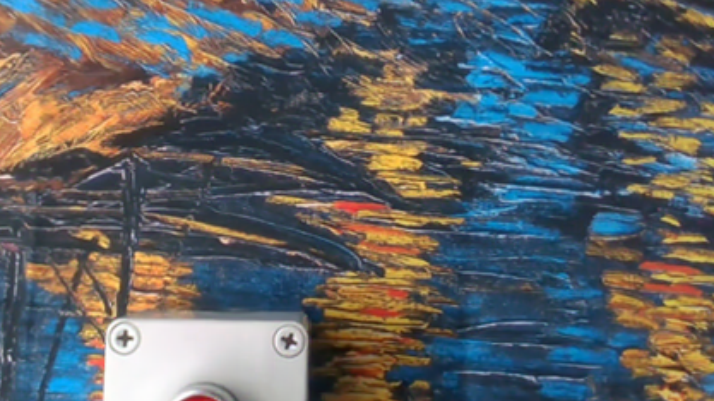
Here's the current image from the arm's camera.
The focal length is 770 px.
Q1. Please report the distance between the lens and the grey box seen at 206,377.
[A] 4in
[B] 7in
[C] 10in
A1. C

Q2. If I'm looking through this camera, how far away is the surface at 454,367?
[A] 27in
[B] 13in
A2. B

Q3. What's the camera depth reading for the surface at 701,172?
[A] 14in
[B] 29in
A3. A

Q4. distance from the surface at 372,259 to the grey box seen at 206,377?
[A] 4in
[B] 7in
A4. A

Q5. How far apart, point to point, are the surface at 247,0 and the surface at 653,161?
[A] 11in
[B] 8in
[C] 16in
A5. B

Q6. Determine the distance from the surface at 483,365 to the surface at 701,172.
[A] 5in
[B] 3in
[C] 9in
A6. A

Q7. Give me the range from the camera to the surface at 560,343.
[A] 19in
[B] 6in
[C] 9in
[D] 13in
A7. D

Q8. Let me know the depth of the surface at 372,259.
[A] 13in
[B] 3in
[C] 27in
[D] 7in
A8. A

